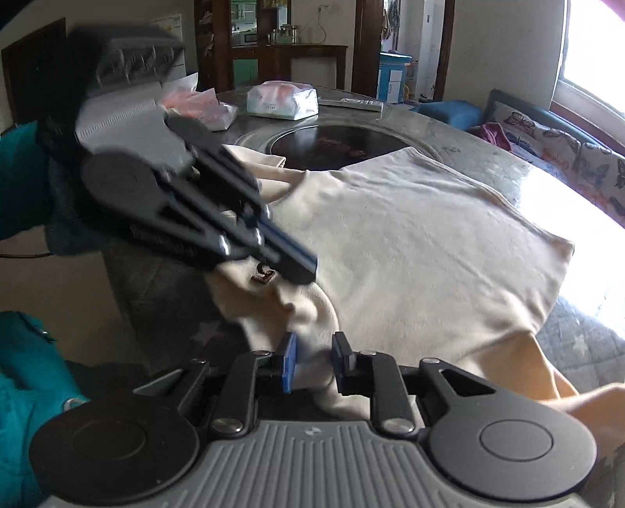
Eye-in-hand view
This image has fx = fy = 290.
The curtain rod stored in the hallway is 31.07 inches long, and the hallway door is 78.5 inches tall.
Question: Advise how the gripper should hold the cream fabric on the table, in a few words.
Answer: Pinch an edge gently, without overstretching it.

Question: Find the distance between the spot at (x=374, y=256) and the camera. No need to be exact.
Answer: 24 cm

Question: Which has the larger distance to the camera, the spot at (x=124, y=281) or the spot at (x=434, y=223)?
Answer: the spot at (x=434, y=223)

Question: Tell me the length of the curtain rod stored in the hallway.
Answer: The curtain rod is 31.07 inches long.

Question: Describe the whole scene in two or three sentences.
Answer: A cream-coloured piece of fabric lies spread on a grey table, with black gripper jaws around it and a person in teal nearby. Soft plastic packs sit towards the back of the table. Beyond it are a blue sofa with patterned cushions, a bright window and wooden furniture.

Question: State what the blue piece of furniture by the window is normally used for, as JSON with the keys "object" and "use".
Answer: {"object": "sofa", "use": "sitting and resting"}

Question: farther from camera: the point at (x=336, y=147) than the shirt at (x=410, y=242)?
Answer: yes

